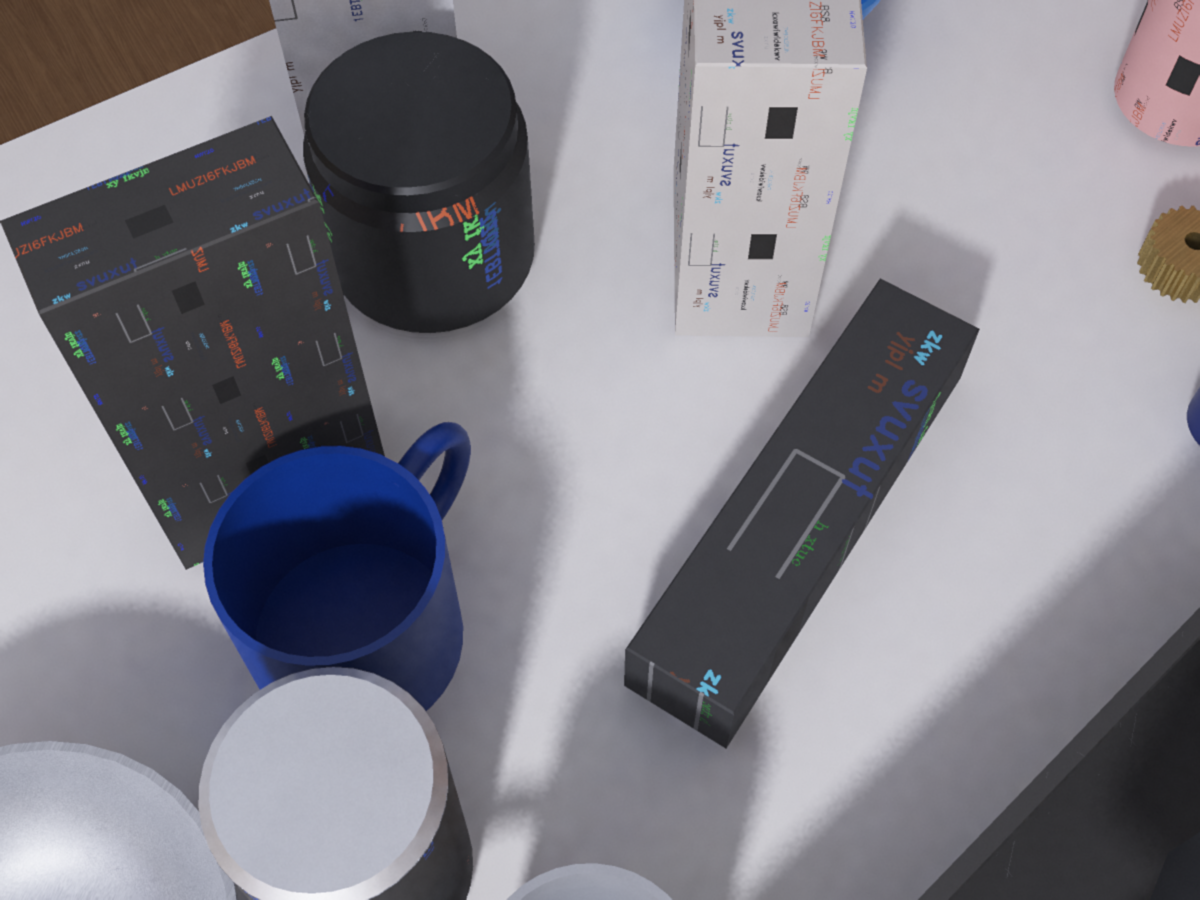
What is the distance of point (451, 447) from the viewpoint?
22.48 inches

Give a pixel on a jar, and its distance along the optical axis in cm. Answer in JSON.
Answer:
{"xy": [421, 180], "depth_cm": 57.9}

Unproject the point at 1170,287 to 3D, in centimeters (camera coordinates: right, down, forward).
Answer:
(24.6, -7.0, 66.5)

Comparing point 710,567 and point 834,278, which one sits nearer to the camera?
point 710,567

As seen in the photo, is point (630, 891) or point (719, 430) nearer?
point (630, 891)

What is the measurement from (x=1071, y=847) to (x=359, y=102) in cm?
38.4

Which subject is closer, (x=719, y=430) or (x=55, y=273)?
(x=55, y=273)

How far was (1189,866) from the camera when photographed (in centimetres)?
47.6

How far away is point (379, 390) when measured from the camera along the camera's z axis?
64.8 cm

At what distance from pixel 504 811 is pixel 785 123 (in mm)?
266

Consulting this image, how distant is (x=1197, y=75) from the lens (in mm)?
665

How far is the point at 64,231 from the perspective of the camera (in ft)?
1.516

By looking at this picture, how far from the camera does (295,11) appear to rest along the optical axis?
0.626m

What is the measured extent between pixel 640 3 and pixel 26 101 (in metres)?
1.177

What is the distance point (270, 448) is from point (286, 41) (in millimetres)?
184

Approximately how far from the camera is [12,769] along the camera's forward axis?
1.720 feet

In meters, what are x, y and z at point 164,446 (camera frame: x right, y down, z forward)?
(-0.150, -0.001, 0.533)

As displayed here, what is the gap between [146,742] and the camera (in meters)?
0.574

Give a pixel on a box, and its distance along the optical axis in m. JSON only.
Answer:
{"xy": [200, 320], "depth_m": 0.487}
